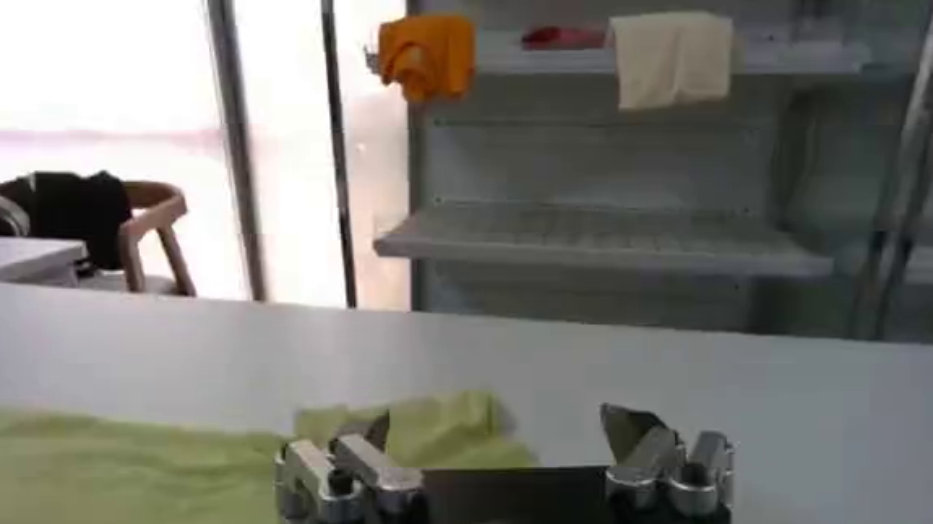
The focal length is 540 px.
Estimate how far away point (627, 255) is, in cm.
105.6
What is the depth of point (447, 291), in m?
1.527
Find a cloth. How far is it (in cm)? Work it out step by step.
Location: (672, 46)
Edge pixels: (617, 64), (730, 53)
Span in pixels = √((730 - 617)² + (64 - 53)²) = 114 px
True span ≈ 19.1 cm
Distance from the camera = focal length · true span / span in pixels = 540 · 19.1 / 114 = 90.5 cm
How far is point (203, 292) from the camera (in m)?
2.033
